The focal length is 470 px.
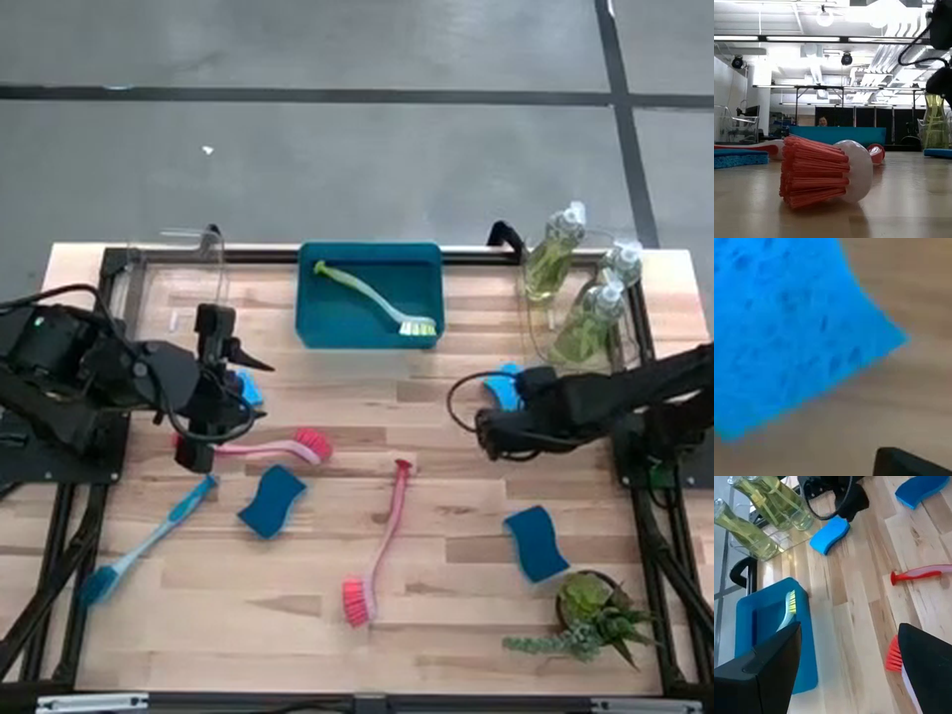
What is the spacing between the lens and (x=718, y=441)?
151mm

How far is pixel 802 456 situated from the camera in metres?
0.16

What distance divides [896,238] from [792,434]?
0.08 m

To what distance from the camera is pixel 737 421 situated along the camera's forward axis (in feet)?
0.46

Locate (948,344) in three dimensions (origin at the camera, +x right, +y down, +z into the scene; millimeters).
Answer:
(37, -4, 177)

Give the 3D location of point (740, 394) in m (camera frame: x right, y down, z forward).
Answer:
(-0.028, 0.011, 0.139)

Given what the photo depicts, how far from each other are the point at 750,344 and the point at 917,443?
0.228ft

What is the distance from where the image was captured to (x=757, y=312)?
0.14m

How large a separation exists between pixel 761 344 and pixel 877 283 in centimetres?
5.0

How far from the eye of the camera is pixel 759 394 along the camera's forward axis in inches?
5.56

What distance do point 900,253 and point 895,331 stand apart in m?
0.03

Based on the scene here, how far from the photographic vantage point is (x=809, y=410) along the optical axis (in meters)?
0.16

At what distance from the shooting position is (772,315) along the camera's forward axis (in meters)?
0.14

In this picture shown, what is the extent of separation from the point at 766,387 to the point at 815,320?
1.00 inches

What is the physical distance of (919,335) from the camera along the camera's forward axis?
0.569ft

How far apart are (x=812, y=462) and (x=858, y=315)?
5.1cm

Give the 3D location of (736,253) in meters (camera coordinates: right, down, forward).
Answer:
(-0.029, -0.032, 0.142)

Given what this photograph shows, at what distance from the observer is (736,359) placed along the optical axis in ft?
0.46
